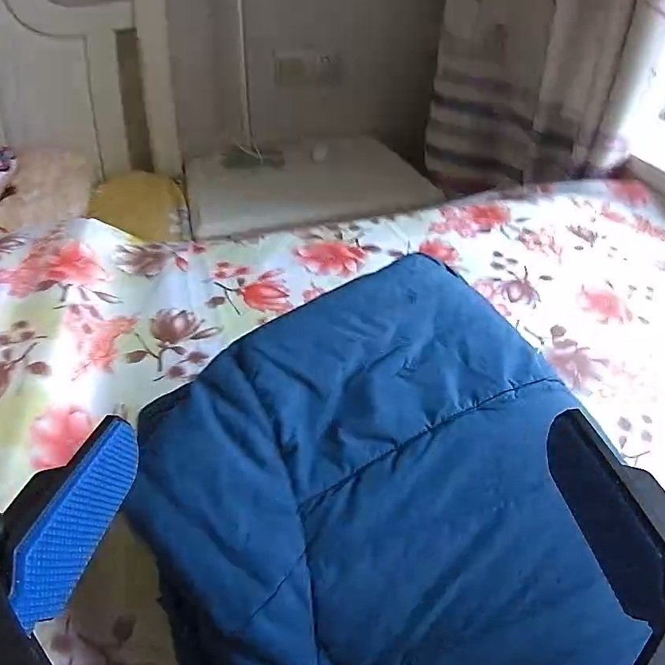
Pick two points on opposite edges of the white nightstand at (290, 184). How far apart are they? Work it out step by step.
Real size ≈ 52.0 cm
Opposite edges: (189, 199), (413, 168)
Size in the image = √((413 − 189)² + (199 − 168)²) = 226 px
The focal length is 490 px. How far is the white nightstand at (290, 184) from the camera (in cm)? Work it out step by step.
Depth = focal length × real size / size in the image = 490 × 52.0 / 226 = 112.7 cm
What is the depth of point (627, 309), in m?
0.472
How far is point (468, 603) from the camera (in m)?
0.156
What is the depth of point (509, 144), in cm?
103.0
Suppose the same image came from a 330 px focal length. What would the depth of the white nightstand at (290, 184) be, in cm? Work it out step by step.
Depth = focal length × real size / size in the image = 330 × 52.0 / 226 = 75.9 cm
